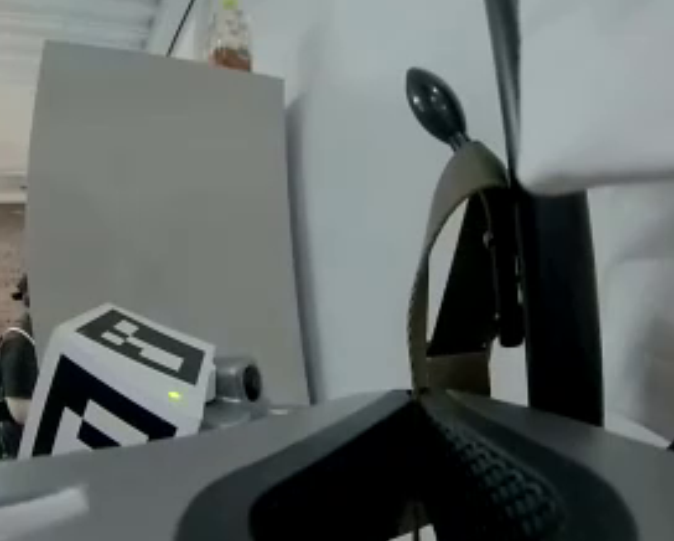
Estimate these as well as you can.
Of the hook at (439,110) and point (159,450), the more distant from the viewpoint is the hook at (439,110).
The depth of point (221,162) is 59cm.
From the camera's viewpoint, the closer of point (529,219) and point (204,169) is point (529,219).
